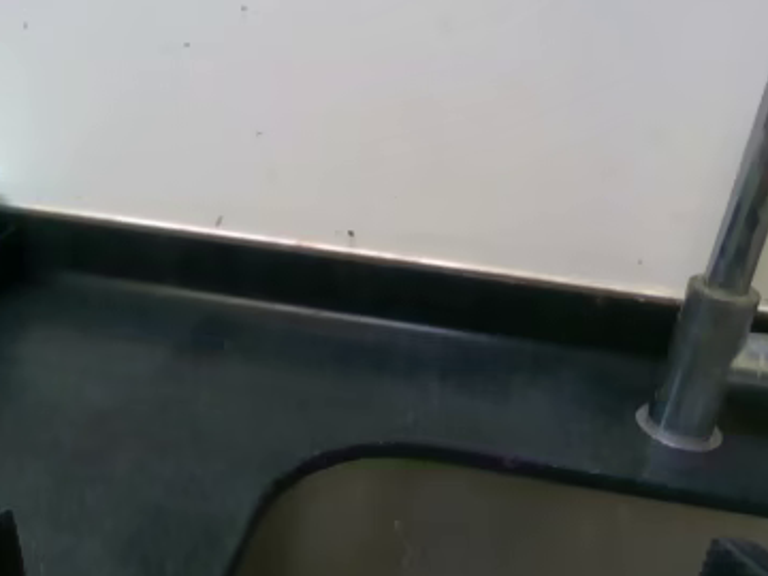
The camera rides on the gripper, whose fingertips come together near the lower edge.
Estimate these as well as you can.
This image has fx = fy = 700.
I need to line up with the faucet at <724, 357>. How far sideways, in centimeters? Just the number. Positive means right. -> 19.9
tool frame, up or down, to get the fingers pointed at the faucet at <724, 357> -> down
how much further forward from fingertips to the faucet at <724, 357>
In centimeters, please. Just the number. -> 26.5
